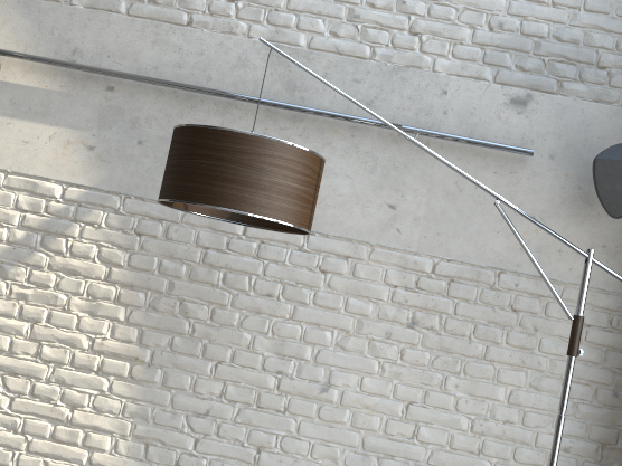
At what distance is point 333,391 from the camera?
4173 millimetres

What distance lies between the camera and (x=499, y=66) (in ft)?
14.0

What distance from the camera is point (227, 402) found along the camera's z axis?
420cm

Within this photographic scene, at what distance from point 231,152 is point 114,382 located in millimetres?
1433

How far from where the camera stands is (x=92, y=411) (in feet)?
13.9

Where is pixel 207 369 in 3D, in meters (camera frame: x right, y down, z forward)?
(-0.44, 0.58, 4.21)

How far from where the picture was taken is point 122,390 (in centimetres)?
422

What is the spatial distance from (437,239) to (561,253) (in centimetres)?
52

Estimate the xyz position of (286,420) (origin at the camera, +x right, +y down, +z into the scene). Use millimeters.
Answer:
(-101, 788, 4175)

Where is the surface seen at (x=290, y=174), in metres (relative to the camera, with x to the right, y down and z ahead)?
(-0.07, -0.20, 3.33)

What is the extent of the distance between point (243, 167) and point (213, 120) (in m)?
1.09

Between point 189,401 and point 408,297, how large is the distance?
1026 millimetres

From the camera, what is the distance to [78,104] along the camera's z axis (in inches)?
171

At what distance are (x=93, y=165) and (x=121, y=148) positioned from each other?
145 millimetres

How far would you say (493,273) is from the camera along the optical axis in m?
4.18

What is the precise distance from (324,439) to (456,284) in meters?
0.85

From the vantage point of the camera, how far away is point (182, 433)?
13.8 feet

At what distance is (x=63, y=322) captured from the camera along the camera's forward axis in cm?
426
